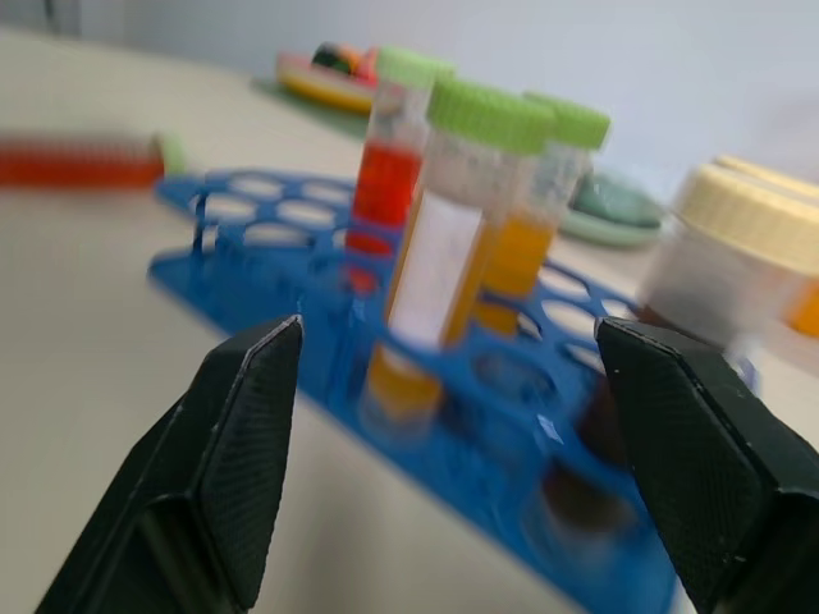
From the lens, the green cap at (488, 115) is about 13.3 cm away.
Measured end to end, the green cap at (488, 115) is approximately 3.6 cm.
